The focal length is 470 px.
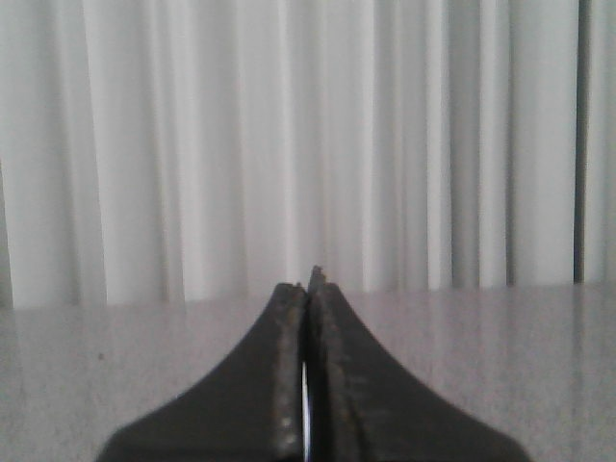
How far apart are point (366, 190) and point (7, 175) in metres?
0.567

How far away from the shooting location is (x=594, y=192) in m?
0.778

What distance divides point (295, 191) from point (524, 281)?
42.3 centimetres

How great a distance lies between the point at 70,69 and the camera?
2.449 feet

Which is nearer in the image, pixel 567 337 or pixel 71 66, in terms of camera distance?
pixel 567 337

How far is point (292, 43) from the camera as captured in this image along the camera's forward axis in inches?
29.08

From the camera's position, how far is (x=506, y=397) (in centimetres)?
43.2

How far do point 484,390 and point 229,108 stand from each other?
1.774 ft

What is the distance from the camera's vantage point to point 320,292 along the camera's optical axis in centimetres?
11.5

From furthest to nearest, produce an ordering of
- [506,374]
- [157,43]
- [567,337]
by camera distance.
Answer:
[157,43], [567,337], [506,374]

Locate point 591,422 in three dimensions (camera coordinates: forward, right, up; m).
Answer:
(0.386, 0.230, -0.173)

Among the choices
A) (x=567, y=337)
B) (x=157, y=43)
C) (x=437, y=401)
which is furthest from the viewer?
(x=157, y=43)

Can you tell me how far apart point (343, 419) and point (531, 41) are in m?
0.830

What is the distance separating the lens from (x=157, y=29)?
0.741 meters

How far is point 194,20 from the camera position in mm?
726

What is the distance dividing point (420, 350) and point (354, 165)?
0.334 metres

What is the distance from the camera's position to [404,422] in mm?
63

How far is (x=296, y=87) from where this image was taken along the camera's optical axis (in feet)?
2.456

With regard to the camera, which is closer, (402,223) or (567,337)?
(567,337)

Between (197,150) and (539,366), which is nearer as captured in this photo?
(539,366)

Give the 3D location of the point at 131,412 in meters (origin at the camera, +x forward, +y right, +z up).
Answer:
(0.437, -0.163, -0.186)

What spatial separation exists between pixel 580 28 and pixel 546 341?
0.508 m

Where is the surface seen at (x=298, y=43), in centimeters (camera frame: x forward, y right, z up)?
(74.1, -1.6, 25.9)
